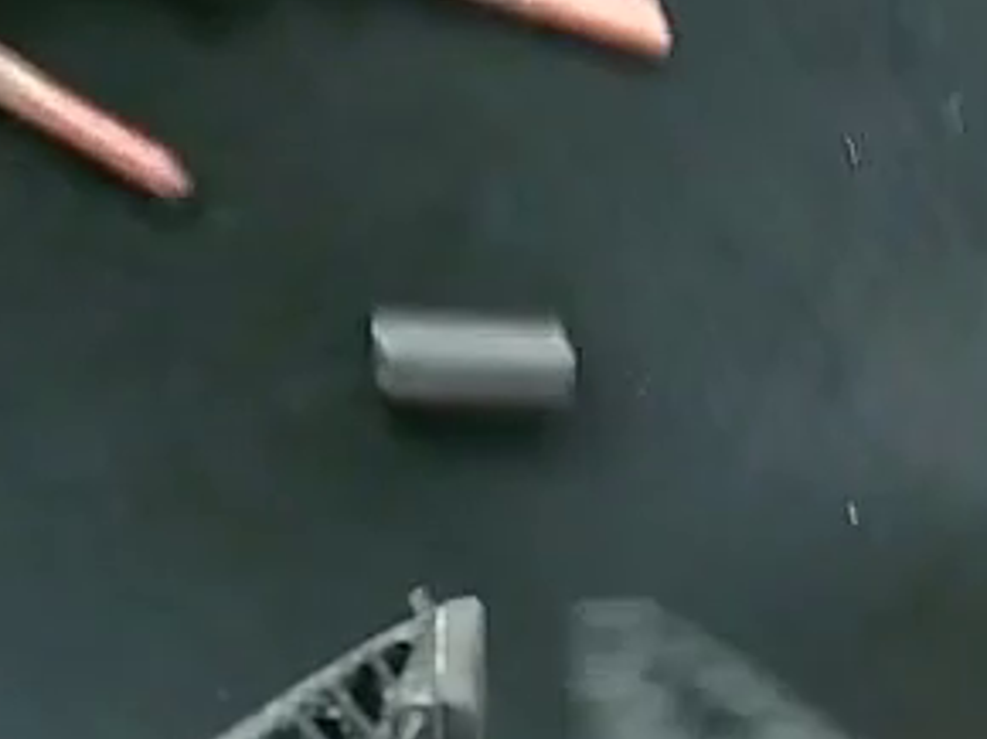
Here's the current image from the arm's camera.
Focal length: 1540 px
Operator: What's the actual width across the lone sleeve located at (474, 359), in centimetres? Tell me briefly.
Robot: Measured across, the lone sleeve located at (474, 359) comes to 1.8 cm.
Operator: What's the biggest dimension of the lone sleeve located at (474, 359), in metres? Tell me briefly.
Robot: A ruler laid along the lone sleeve located at (474, 359) would read about 0.039 m.
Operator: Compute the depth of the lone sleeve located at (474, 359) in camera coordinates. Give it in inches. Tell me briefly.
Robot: Along the camera's viewing axis, the lone sleeve located at (474, 359) is 11.5 in out.
